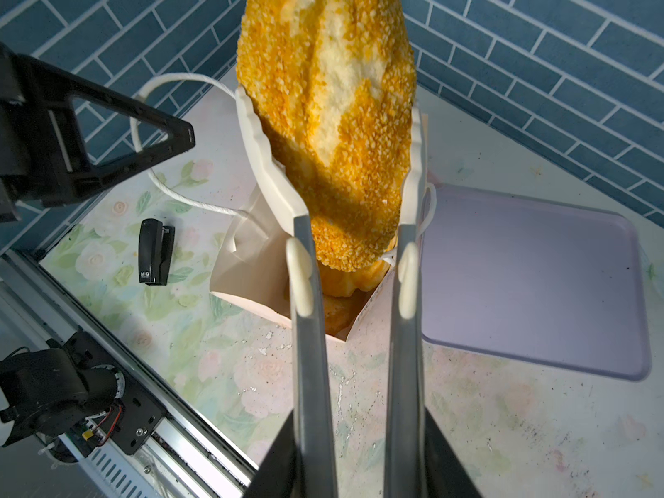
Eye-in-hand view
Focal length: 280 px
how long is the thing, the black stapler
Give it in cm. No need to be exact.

10 centimetres

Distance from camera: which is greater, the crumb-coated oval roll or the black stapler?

the black stapler

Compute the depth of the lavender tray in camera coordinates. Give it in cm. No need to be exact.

49 centimetres

